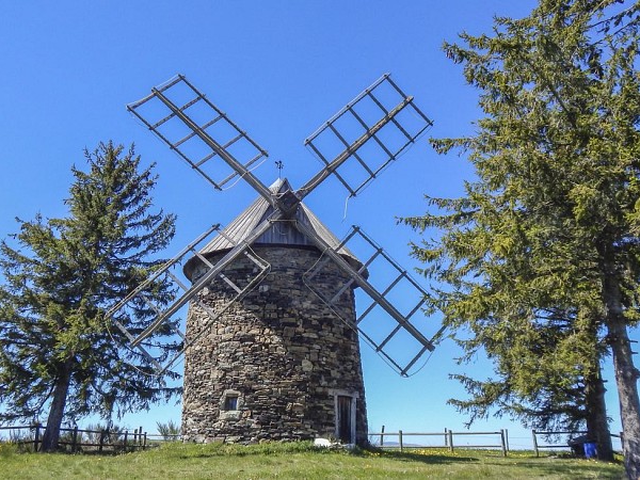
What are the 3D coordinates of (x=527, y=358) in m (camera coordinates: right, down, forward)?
(5.26, 3.02, 14.85)

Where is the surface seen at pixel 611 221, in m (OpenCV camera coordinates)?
(5.27, -0.34, 10.62)

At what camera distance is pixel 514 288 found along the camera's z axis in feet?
36.9

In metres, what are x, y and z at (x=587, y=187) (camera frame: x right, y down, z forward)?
(4.61, -0.91, 10.13)

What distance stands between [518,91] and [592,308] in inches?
214

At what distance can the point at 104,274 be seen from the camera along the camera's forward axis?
18.8m

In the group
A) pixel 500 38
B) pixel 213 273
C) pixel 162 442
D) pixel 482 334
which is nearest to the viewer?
pixel 500 38

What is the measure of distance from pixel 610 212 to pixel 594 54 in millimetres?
3840

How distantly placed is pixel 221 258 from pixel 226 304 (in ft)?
5.13

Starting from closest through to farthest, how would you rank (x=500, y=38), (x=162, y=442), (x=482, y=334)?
(x=500, y=38), (x=482, y=334), (x=162, y=442)

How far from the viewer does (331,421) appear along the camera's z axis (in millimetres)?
16451

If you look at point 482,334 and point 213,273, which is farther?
point 213,273

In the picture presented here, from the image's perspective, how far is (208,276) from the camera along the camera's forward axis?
1711 cm

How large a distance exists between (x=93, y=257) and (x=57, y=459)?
650 centimetres

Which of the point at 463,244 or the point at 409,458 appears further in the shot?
the point at 409,458

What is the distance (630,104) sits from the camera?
10589 mm

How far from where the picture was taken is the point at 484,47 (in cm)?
1209

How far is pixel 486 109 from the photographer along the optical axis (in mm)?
13009

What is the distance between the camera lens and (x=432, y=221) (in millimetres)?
15137

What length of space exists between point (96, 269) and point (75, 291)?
100 cm

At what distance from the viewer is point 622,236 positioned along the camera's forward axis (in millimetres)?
11282

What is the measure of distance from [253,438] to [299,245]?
5683mm
